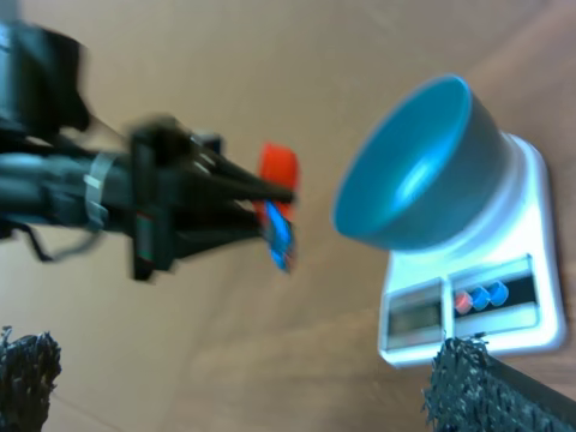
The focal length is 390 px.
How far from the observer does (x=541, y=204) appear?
301 mm

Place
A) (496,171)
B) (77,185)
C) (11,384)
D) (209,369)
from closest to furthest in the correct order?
(11,384) → (77,185) → (496,171) → (209,369)

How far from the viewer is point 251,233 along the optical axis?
245mm

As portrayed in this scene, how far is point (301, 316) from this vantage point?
21.85 inches

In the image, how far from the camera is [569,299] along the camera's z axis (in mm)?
262

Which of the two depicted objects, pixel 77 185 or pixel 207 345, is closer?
pixel 77 185

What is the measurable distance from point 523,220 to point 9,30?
366mm

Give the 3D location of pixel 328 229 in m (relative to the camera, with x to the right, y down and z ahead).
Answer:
(0.064, 0.023, 0.648)

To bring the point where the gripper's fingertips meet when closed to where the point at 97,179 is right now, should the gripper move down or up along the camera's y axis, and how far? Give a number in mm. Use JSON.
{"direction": "up", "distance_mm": 57}

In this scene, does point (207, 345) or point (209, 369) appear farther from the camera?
point (207, 345)

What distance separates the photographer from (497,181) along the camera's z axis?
1.057 feet

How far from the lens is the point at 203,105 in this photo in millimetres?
790

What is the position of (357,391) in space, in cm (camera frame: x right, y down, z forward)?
(6.4, 16.6, 37.5)

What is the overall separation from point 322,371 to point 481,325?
20.9 cm

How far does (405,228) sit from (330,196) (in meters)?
0.416

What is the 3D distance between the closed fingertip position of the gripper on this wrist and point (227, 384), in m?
0.615

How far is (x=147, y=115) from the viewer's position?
34.27 inches

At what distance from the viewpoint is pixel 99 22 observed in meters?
0.709

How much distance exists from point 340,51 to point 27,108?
501 millimetres

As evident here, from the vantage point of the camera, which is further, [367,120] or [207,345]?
[207,345]

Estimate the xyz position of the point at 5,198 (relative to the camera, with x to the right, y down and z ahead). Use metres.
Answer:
(-0.175, -0.011, 0.223)

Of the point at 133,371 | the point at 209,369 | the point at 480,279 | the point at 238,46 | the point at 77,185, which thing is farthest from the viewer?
the point at 133,371

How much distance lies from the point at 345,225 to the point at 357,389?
6.23 inches

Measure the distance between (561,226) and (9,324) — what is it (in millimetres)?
947

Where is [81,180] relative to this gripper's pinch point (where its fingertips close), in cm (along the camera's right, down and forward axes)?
(-11.5, -5.6, 12.9)

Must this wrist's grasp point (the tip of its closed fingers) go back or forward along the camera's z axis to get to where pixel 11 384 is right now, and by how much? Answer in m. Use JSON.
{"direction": "back", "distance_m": 0.024}

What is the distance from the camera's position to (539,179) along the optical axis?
316 mm
